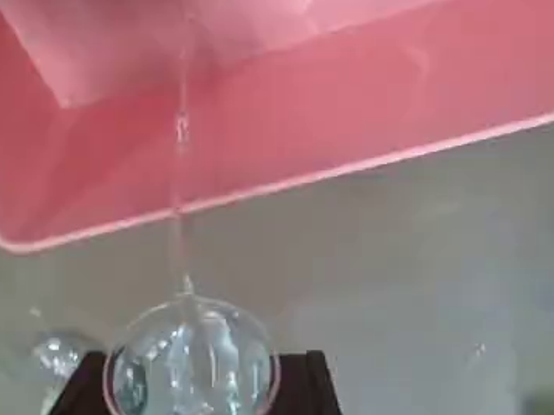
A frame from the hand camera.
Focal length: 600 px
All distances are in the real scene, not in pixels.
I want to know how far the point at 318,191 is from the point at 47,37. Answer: 184 mm
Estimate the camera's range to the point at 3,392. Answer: 534 mm
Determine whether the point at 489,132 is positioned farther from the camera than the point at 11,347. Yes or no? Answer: no
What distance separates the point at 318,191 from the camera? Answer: 384 mm
